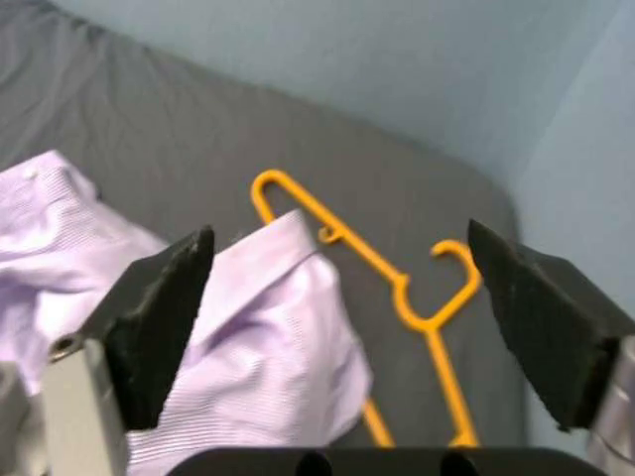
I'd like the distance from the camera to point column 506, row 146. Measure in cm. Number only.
48.3
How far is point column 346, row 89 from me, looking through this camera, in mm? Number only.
539
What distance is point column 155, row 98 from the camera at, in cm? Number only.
53.8
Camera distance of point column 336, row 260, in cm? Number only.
39.0
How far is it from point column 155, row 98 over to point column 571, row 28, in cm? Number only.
59.6
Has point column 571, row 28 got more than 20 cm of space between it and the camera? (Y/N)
Y.
